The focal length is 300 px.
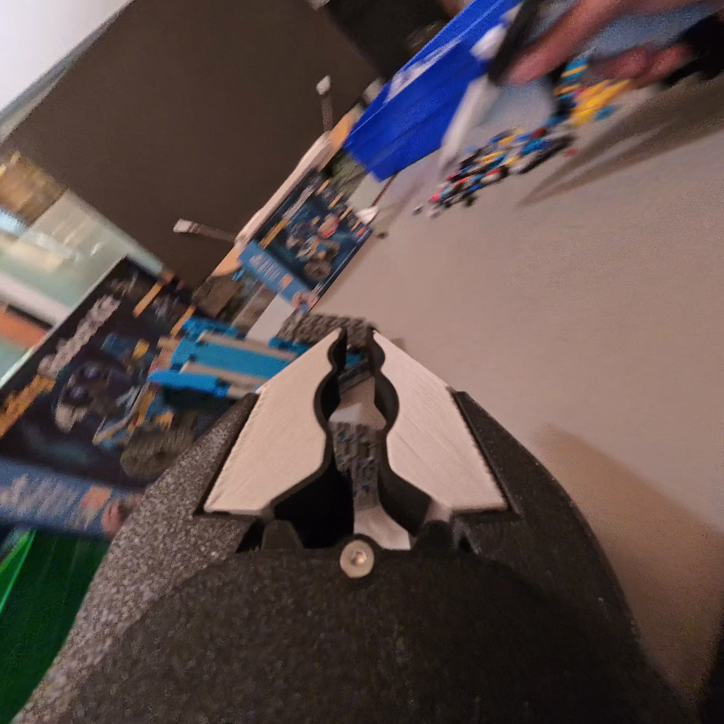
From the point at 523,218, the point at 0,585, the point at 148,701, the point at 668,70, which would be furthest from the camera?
the point at 0,585

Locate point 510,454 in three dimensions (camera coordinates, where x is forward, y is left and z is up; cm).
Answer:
(7.5, -3.7, -2.3)

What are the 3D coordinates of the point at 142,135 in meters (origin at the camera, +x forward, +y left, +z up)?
(0.412, 0.297, 0.307)

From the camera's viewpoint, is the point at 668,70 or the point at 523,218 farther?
the point at 523,218

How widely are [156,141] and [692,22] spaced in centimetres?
53.9

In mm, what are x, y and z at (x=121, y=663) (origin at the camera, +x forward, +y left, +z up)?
(41, 32, -40)

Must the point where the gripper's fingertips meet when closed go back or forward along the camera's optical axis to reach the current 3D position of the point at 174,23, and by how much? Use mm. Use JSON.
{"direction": "forward", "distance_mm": 255}

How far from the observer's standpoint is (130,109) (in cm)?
40.7

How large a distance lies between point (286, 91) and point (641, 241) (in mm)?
493

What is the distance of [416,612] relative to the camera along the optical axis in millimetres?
45

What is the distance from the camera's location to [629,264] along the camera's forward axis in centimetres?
18.5

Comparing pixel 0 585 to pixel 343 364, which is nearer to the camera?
pixel 343 364

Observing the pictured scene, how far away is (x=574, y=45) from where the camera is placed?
0.184m

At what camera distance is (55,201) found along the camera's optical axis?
310.0 centimetres

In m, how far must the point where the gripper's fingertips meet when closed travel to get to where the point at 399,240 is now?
0.310

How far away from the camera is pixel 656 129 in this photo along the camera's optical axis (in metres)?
0.229

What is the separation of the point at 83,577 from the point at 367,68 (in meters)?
0.792

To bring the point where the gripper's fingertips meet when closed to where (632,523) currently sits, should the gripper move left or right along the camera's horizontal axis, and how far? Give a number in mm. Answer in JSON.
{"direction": "right", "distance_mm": 110}

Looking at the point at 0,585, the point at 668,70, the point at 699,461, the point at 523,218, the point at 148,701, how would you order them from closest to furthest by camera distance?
the point at 148,701, the point at 699,461, the point at 668,70, the point at 523,218, the point at 0,585

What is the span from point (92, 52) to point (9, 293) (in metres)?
3.560

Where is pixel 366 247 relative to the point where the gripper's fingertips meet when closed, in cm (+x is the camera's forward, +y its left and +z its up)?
(32.9, -0.7, 16.7)

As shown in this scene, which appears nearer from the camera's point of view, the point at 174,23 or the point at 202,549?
the point at 202,549

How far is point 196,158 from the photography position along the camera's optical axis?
0.425 m

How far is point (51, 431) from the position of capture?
34.7 centimetres

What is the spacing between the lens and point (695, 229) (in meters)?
0.170

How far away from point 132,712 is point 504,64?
0.313 meters

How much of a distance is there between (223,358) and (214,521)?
0.169 metres
